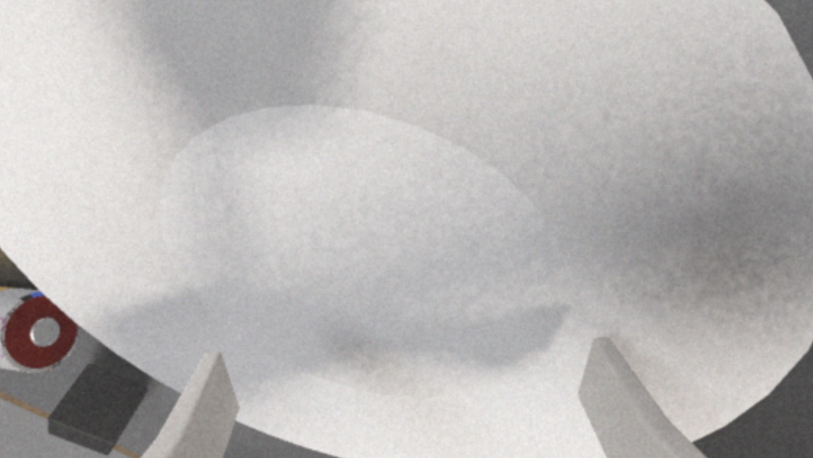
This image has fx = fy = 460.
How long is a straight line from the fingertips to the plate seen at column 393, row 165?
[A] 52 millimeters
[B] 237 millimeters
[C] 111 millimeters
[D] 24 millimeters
A

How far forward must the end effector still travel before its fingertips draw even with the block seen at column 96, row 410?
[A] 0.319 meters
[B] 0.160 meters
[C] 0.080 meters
C

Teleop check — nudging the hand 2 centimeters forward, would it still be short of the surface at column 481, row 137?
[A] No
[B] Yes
A

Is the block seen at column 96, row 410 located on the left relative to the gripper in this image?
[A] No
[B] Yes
B

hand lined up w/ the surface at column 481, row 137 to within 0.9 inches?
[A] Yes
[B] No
B

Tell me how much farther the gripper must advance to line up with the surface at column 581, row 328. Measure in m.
0.014 meters.

